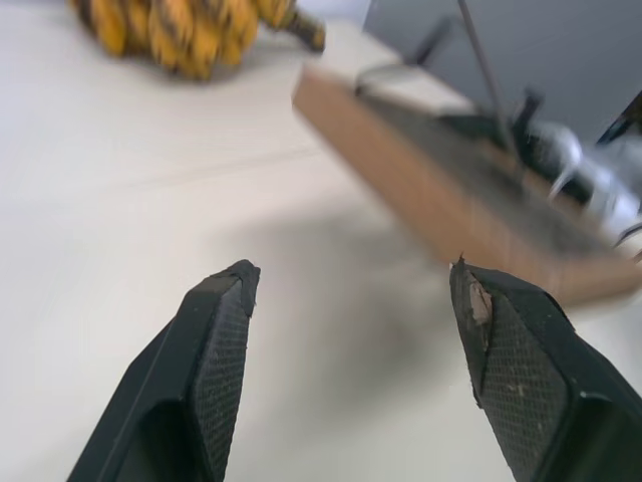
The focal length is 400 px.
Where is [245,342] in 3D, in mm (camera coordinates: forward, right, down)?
(91, -17, 23)

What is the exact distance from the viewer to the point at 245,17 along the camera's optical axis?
0.43m

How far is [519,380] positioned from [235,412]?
5.4 cm

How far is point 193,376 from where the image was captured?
0.197ft

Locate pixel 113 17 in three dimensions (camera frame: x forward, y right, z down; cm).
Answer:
(42.9, -22.7, -24.7)

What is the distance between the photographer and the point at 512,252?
0.14m

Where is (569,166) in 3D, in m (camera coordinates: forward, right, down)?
(0.271, 0.172, -0.053)

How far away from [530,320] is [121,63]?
1.670 feet

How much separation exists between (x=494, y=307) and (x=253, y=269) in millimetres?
57

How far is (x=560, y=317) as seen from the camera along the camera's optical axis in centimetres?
6.9

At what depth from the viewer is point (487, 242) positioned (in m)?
0.14

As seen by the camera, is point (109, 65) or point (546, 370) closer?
point (546, 370)

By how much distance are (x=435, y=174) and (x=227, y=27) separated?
37.3 cm

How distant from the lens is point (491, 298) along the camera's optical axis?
0.262ft

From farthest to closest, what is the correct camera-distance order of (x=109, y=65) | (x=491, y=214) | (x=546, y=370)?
(x=109, y=65)
(x=491, y=214)
(x=546, y=370)

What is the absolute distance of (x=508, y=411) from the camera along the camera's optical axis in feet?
0.24

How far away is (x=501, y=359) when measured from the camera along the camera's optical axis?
0.07 m

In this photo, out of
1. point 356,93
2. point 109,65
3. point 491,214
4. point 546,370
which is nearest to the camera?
point 546,370

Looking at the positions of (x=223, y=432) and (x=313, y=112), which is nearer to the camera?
(x=223, y=432)

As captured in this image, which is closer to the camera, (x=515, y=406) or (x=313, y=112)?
(x=515, y=406)

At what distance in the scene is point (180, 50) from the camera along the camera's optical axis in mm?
423
